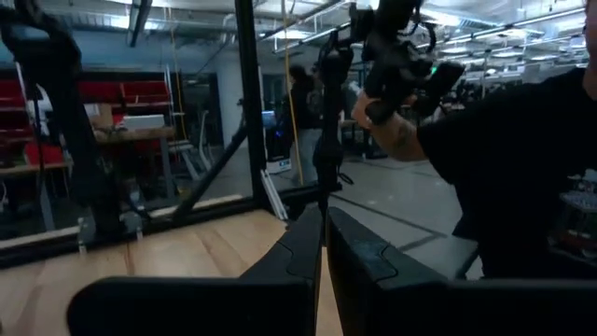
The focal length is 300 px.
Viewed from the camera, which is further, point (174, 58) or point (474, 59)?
point (474, 59)

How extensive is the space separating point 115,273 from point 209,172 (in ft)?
0.995

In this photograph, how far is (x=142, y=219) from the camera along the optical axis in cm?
72.5

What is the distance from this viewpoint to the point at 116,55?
3938 mm

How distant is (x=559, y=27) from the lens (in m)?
4.482

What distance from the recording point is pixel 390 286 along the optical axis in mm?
57

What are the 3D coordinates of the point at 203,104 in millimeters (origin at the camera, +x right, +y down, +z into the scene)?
(-1366, -942, 4251)

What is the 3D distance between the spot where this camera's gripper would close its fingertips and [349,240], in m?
0.031

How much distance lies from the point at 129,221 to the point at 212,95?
389.0 centimetres

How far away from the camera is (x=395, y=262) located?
0.216 ft

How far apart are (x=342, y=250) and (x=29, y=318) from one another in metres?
0.565

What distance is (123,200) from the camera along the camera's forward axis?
0.680 meters

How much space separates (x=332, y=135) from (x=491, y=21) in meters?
5.087

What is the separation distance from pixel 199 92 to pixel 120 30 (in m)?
1.238

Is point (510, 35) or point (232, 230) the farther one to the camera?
point (510, 35)

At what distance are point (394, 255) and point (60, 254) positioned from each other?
783mm

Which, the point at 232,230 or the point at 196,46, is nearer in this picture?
the point at 232,230

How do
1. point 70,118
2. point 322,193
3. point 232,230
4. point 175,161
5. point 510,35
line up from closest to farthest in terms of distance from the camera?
point 70,118, point 232,230, point 322,193, point 175,161, point 510,35

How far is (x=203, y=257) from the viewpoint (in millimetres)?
588

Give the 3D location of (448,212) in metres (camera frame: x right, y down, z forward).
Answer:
(1.419, 0.399, 2.894)

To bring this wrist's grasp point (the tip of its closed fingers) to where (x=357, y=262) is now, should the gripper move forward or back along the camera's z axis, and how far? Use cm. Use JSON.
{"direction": "back", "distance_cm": 3.9}

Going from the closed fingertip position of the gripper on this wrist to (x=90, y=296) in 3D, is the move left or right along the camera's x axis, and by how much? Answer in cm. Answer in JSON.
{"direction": "left", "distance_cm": 3.4}

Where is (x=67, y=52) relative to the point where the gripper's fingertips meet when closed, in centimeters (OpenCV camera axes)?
(-40.4, -21.9, 39.5)

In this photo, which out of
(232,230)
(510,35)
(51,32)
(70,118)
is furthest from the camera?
(510,35)

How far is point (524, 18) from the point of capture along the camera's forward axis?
4.490 m

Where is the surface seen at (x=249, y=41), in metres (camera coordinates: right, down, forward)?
(-0.128, -0.323, 0.751)

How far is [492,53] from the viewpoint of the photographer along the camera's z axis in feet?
15.219
